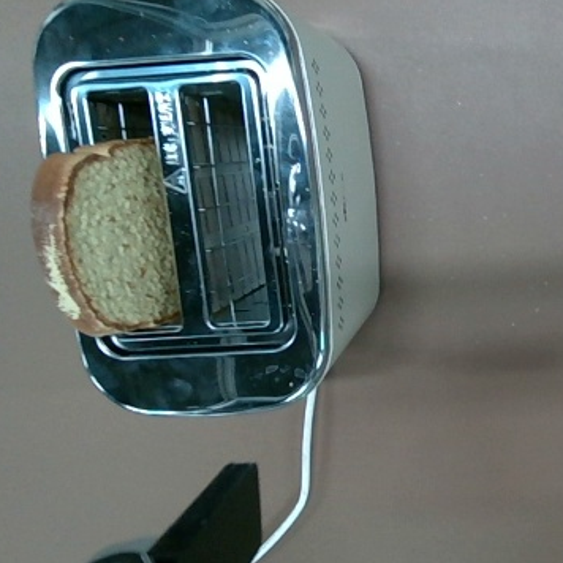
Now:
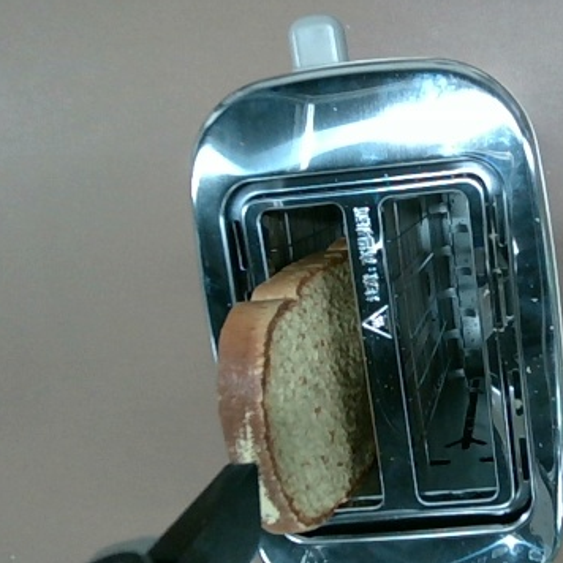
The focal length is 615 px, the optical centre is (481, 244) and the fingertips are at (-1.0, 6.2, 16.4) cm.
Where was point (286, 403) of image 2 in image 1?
[89, 228]
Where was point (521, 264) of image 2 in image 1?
[282, 138]
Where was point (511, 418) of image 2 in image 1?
[280, 264]
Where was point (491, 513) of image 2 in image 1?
[264, 338]
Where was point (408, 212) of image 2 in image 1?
[222, 112]
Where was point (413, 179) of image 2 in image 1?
[203, 72]
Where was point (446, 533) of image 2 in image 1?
[229, 352]
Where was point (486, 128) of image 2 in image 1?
[254, 33]
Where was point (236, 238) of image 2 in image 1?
[69, 113]
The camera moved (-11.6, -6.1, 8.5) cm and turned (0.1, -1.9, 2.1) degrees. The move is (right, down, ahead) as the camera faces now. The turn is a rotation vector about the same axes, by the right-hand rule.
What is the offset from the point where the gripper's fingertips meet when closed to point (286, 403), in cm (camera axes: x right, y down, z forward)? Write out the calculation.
In image 1: (89, 228)
Lens distortion: small
Without the rotation = (89, 228) rotated by (-0.1, 1.9, -2.1) degrees = (117, 243)
Parallax in x = 117 - 286 = -169 px
Pixels from centre = 117 - 481 = -364 px
Depth = (focal length · move right - pixels from centre · move ahead) / parallax = (615 · (-11.6) - (-364) · 8.5) / (-169) = (-7134 - (-3094)) / (-169) = -4040 / (-169) = 23.9 cm
Right of the camera = (x - centre x) · depth / focal length = (286 - 481) · 23.9 / 615 = -7.6 cm
Down from the camera = (y - centre y) · depth / focal length = (403 - 244) · 23.9 / 615 = 6.2 cm
From the fingertips = (right, down, depth) - fingertips = (-7.6, 6.2, 23.9) - (-1.0, 6.2, 16.4) = (-6.6, 0.0, 7.5) cm
Is that point where the fingertips would close? no
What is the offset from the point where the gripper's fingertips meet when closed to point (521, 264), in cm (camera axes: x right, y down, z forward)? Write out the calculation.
In image 1: (282, 138)
Lens distortion: small
Without the rotation = (282, 138) rotated by (-0.1, 1.9, -2.1) degrees = (301, 147)
Parallax in x = 301 - 521 = -220 px
Pixels from centre = 301 - 481 = -180 px
Depth = (focal length · move right - pixels from centre · move ahead) / parallax = (615 · (-11.6) - (-180) · 8.5) / (-220) = (-7134 - (-1530)) / (-220) = -5604 / (-220) = 25.5 cm
Right of the camera = (x - centre x) · depth / focal length = (521 - 481) · 25.5 / 615 = 1.7 cm
Down from the camera = (y - centre y) · depth / focal length = (264 - 244) · 25.5 / 615 = 0.8 cm
From the fingertips = (right, down, depth) - fingertips = (1.7, 0.8, 25.5) - (-1.0, 6.2, 16.4) = (2.7, -5.4, 9.1) cm
Is that point where the fingertips would close? no
